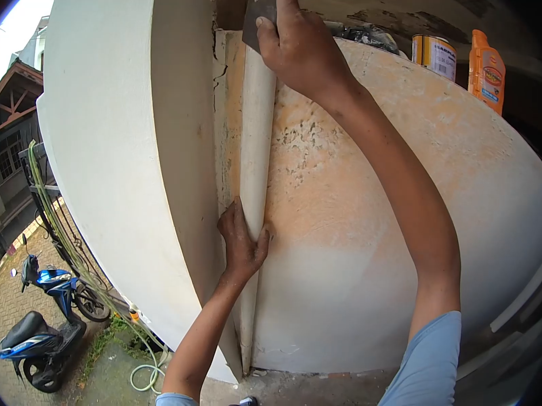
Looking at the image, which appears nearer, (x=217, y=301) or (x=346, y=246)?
(x=217, y=301)

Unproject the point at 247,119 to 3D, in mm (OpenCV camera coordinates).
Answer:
(-29, -106, 250)

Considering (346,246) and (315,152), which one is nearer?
(315,152)

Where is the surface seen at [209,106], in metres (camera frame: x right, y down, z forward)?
(-0.087, -0.141, 0.270)

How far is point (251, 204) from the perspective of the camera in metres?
0.32

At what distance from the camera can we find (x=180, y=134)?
215 millimetres

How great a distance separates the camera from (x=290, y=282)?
481 mm

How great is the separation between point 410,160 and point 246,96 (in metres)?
0.20

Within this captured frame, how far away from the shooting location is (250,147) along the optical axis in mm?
268

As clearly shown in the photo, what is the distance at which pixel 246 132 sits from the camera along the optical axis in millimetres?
259

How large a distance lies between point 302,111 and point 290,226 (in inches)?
8.17

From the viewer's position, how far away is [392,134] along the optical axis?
0.512 feet

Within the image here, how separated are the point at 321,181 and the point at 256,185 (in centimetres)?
10.7

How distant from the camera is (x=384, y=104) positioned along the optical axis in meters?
0.24

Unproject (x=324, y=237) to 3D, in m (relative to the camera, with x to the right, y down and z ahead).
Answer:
(0.104, 0.065, 0.391)

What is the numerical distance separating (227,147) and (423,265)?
1.043ft

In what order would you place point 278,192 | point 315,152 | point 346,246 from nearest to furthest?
point 315,152 < point 278,192 < point 346,246

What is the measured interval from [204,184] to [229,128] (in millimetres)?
93

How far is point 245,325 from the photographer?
562mm

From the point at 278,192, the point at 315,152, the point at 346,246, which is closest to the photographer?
the point at 315,152

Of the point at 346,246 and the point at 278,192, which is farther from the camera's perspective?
the point at 346,246

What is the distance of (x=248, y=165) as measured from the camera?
28.2 cm

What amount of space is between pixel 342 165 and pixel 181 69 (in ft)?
0.85
